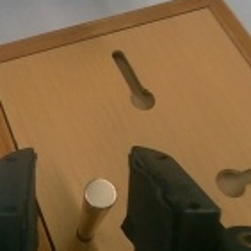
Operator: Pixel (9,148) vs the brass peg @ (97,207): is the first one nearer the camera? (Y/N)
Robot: N.
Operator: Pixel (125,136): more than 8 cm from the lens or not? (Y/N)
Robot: Y.
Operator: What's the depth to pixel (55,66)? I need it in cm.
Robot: 16.7 cm.
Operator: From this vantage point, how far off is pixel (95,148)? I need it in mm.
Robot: 148 mm.
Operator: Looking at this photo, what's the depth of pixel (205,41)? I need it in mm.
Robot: 189 mm.
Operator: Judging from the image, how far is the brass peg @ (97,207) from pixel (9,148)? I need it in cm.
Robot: 6.8 cm.
